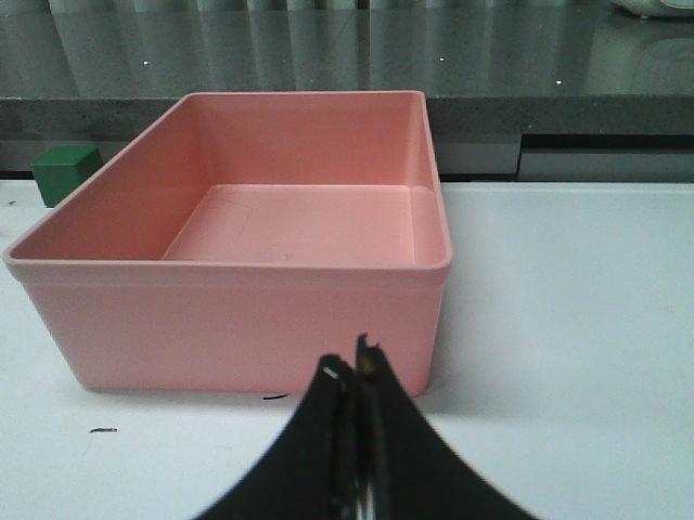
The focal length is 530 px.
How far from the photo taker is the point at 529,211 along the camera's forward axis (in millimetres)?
519

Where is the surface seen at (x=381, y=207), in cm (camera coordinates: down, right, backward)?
(-4.0, 3.7, -53.1)

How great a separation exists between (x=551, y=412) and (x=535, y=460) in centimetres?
3.8

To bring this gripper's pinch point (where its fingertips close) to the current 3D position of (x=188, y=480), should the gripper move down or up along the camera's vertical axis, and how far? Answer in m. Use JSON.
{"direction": "down", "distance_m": 0.090}

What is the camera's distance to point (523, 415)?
1.021 feet

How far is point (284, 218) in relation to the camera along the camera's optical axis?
0.52 meters

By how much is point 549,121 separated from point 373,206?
0.637 ft

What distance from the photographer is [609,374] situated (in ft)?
1.11

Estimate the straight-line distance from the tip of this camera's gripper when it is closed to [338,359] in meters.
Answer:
0.01

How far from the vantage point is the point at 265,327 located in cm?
29.4

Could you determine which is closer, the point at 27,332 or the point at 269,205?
the point at 27,332

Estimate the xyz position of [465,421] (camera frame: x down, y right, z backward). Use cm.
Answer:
(10.0, 7.0, -30.8)

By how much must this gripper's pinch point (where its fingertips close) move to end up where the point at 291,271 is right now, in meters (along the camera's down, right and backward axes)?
(-0.020, -0.029, -0.153)

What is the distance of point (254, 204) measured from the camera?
1.773ft

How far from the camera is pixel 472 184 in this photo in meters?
0.57

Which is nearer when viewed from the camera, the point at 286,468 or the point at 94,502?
the point at 286,468

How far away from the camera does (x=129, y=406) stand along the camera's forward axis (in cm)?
32.5

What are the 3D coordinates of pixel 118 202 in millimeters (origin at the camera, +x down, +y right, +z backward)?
(-33, -165, -394)

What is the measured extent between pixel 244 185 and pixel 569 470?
41.6cm

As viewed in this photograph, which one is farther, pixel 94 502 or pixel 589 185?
pixel 589 185

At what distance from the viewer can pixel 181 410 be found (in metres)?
0.32

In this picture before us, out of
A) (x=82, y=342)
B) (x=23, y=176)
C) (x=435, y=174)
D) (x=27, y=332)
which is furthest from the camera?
(x=23, y=176)

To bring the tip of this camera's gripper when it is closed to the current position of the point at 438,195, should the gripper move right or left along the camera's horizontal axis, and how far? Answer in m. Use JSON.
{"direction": "right", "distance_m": 0.055}

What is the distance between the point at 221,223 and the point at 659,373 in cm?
37.2

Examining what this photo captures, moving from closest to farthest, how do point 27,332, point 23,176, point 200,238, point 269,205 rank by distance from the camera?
point 27,332 < point 200,238 < point 269,205 < point 23,176

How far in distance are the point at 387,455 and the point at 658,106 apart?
0.56m

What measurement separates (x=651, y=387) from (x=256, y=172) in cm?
40.6
